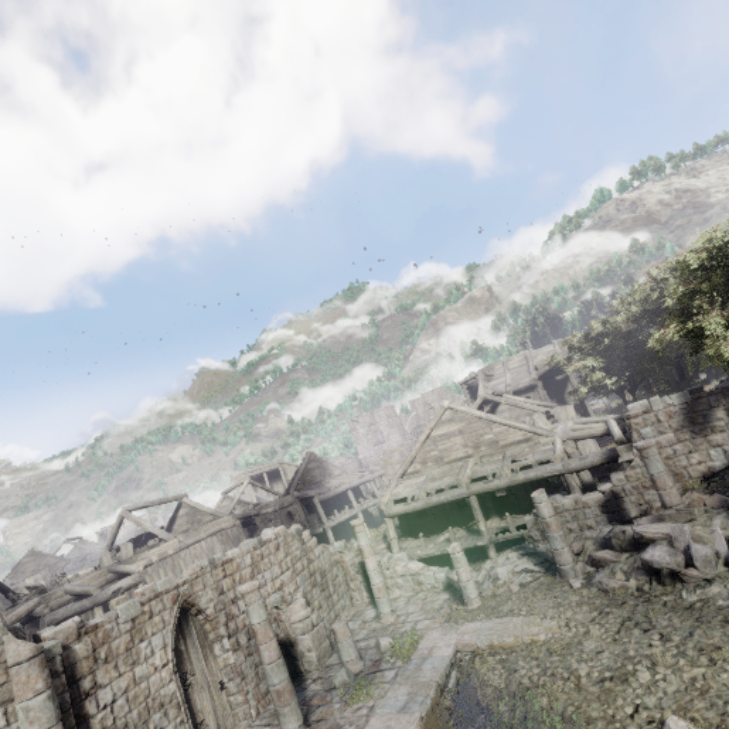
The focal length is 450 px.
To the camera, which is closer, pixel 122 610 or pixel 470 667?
pixel 122 610

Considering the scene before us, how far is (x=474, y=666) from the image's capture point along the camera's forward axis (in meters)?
12.4

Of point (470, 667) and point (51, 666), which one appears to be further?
point (470, 667)

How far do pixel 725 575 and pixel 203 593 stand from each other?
13653 millimetres

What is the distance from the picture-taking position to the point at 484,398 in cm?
3237

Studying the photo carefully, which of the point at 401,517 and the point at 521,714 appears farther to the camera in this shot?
the point at 401,517

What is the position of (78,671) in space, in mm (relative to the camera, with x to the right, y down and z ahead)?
(-6416, 6937, 9393)

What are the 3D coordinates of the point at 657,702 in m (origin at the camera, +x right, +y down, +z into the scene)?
(5.58, 6.56, 8.88)

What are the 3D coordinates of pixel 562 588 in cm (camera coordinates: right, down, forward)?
(613, 709, 1437)

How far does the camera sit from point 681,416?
16.4m

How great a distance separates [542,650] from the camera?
11.7m

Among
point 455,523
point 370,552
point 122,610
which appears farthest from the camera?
point 455,523

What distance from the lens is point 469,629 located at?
13.9 metres

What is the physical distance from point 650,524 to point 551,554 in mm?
3906

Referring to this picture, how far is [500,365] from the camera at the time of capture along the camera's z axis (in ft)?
145

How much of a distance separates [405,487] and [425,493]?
1.91 metres

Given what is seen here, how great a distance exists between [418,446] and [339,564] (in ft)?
24.5

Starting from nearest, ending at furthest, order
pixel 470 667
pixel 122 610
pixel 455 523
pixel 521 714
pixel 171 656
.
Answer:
pixel 521 714 < pixel 122 610 < pixel 171 656 < pixel 470 667 < pixel 455 523

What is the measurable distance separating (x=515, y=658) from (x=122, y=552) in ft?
71.2

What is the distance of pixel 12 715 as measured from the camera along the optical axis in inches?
310

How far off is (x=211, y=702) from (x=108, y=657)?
151 inches

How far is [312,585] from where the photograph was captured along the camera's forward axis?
1774cm

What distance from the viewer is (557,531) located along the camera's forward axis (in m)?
15.0
